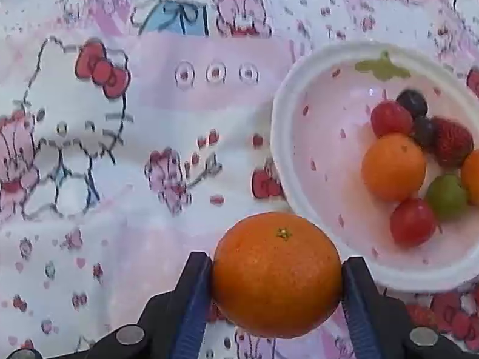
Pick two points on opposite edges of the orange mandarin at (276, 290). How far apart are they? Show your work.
Actual size ≈ 4.0 cm
Opposite edges: (276, 211), (276, 338)
Apparent size = 338 − 211 = 127 px
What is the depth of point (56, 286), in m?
0.169
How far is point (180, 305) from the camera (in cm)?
8.9
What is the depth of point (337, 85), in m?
0.283
